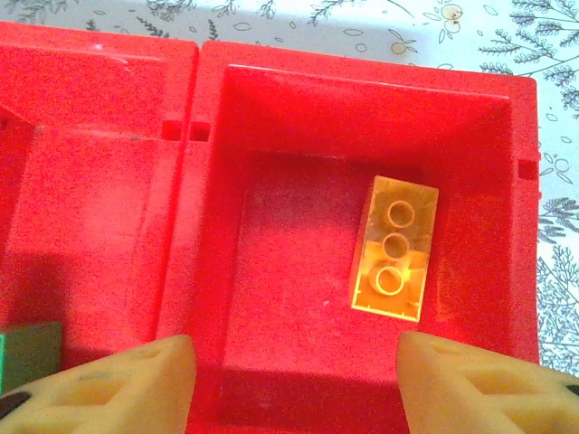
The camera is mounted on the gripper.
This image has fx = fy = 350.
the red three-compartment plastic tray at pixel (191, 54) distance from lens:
4.8 in.
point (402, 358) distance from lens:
3.6 in.
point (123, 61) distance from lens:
4.9 in.
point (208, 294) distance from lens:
5.1 in.
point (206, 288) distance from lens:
4.9 in.
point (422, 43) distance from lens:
8.4 in.
